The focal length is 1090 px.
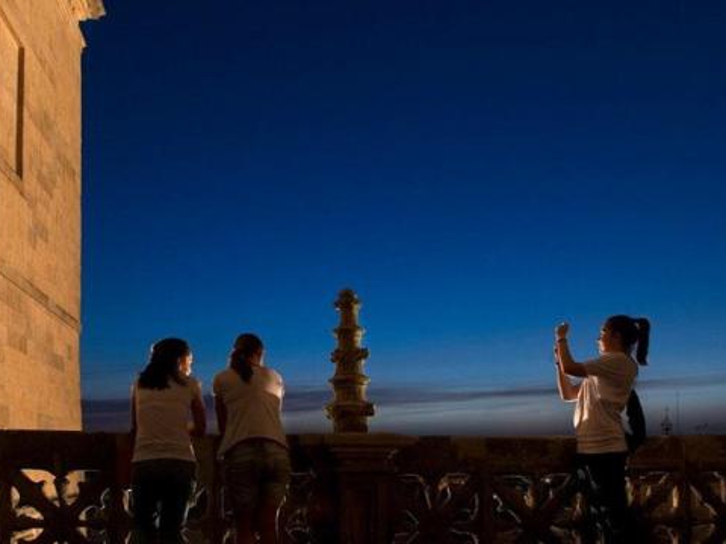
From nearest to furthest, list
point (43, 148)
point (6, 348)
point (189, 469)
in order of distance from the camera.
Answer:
point (189, 469) → point (6, 348) → point (43, 148)

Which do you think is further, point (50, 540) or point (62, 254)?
point (62, 254)

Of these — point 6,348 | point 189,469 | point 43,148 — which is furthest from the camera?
point 43,148

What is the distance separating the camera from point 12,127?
1549 cm

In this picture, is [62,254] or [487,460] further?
[62,254]

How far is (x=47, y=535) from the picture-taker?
7.23 meters

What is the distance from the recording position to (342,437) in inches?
291

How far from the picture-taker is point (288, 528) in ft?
27.1

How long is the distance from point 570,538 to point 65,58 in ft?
47.6

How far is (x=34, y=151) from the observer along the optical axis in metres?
16.6

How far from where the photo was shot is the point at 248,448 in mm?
6841

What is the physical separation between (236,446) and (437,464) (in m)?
1.60

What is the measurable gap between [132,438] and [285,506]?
1.22 m

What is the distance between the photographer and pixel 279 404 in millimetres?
6950

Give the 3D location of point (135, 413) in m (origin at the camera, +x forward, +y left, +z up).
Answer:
(6.79, 1.43, -0.89)

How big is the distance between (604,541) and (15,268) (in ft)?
34.3

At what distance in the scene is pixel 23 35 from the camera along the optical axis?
16257mm

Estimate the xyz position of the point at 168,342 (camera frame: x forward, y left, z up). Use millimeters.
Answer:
(6741, 1210, -438)

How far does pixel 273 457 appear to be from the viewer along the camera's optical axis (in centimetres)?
685

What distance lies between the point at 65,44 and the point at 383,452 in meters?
14.4

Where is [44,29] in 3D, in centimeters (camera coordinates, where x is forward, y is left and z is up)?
(1785, 527, 402)

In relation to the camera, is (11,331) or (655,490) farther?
(11,331)

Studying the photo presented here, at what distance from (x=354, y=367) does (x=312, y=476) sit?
843mm
